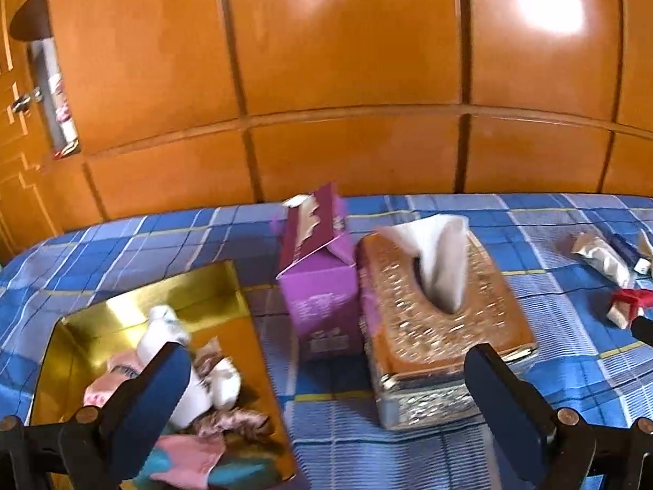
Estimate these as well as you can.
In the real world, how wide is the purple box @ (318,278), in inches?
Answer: Approximately 2.4 in.
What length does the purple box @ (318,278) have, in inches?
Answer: Approximately 6.1 in.
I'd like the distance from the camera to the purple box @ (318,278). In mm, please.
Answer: Approximately 254 mm.
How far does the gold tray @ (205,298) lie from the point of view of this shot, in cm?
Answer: Approximately 39.8 cm.
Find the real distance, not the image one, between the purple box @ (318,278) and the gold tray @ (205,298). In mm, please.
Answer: Approximately 210 mm.
